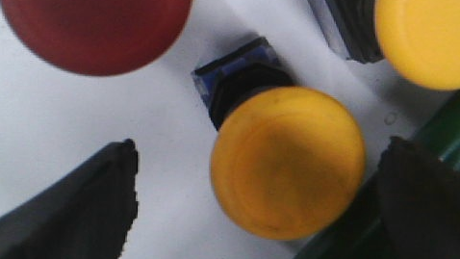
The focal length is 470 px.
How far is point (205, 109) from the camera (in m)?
0.185
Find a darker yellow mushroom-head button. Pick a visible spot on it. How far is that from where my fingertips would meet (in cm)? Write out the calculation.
Where the fingertips would meet: pixel (259, 201), depth ≈ 11.6 cm
Darker yellow mushroom-head button: pixel (287, 161), depth ≈ 11.2 cm
Forward = object depth - fingertip depth = 11.2 - 11.6 = -0.4 cm
Right of the fingertips ≈ 0.6 cm
Down from the fingertips ≈ -1.1 cm
Distance = sqrt(forward^2 + right^2 + down^2) = sqrt((-0.4)^2 + 0.6^2 + (-1.1)^2) = 1.3 cm
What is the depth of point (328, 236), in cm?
13.5
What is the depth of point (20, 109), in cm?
17.2
